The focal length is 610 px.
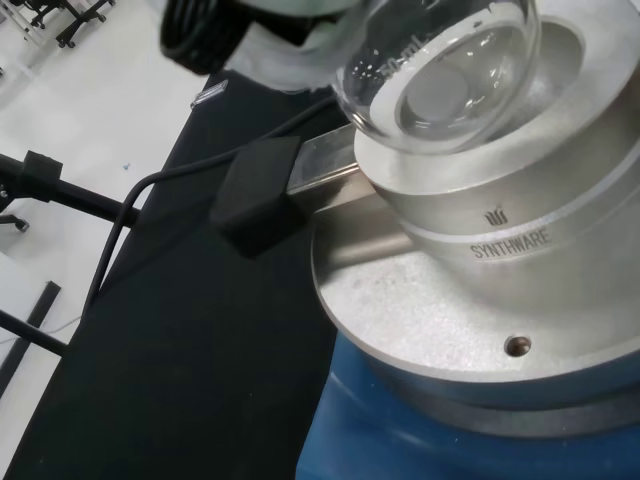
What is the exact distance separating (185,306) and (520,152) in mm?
300

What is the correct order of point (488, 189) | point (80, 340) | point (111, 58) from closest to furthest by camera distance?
point (488, 189) < point (80, 340) < point (111, 58)

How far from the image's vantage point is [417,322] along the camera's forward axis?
0.157 meters

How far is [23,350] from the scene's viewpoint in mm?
2289

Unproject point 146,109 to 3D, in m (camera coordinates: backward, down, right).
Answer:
(-3.347, -0.718, -0.961)

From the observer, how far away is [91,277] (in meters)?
2.412

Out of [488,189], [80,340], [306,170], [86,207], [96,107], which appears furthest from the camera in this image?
[96,107]

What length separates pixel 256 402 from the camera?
306mm

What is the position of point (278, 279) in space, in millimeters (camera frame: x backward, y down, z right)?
(-361, 23, -26)

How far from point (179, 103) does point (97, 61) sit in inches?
77.87

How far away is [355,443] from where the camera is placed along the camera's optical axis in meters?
0.185

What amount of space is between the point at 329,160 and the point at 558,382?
9.2 centimetres

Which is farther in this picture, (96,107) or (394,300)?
(96,107)

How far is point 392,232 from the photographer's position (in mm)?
183

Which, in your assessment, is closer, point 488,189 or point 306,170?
point 488,189

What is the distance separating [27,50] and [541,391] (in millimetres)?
7173

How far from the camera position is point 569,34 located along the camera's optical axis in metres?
0.156

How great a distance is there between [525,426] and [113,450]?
26.5 centimetres

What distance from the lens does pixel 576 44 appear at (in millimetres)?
153

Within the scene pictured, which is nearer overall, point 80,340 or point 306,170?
point 306,170

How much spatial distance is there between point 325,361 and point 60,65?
5664mm

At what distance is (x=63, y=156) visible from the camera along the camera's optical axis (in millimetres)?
3622

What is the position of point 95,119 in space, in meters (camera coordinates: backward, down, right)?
(-3.751, -0.742, -1.385)
